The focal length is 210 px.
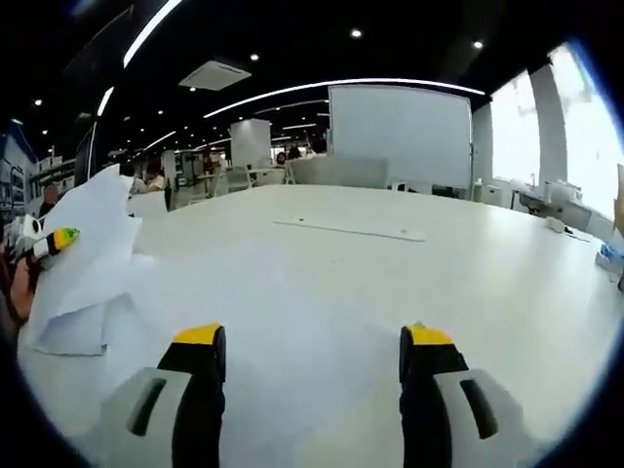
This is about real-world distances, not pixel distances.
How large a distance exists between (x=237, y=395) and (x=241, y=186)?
3538 millimetres

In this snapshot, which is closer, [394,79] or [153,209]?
[153,209]

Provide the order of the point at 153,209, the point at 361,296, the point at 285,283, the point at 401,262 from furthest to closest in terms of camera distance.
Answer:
the point at 153,209
the point at 401,262
the point at 285,283
the point at 361,296

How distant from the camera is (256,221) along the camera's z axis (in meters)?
0.422

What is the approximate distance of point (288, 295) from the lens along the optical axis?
0.615 feet

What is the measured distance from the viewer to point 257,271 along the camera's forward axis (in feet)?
0.758

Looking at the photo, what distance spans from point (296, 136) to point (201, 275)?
5.348 m

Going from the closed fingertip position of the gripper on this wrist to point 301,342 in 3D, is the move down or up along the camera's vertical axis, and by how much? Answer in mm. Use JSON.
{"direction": "down", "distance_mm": 20}

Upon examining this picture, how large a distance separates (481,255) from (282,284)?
299 mm

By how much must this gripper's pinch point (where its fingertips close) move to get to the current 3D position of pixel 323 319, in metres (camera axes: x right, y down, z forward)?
(-0.003, 0.011, 0.029)

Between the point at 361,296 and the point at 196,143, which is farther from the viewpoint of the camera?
the point at 196,143

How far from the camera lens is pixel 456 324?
5.18 inches

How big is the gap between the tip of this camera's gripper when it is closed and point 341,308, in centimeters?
4.4

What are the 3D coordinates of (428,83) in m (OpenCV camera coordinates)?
(2.182, -2.894, 2.581)

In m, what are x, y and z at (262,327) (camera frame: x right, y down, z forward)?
(-0.039, 0.071, 0.148)

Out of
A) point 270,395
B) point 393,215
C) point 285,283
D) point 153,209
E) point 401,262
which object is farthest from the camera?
point 153,209

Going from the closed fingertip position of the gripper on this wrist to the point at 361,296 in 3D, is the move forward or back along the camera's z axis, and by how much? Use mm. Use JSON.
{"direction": "forward", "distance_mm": 56}

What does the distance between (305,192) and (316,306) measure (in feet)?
2.172

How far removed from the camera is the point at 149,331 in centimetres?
12.2

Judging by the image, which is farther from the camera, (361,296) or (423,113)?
(423,113)

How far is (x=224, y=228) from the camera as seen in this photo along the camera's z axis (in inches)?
15.32

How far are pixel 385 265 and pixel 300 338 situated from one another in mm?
144

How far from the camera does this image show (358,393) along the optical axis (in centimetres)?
9.2

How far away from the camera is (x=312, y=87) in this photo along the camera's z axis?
3.442 meters

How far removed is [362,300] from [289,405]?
115 millimetres

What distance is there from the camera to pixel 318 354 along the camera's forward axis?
0.404ft

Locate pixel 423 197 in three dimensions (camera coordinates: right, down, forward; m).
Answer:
(0.445, -0.159, 0.728)
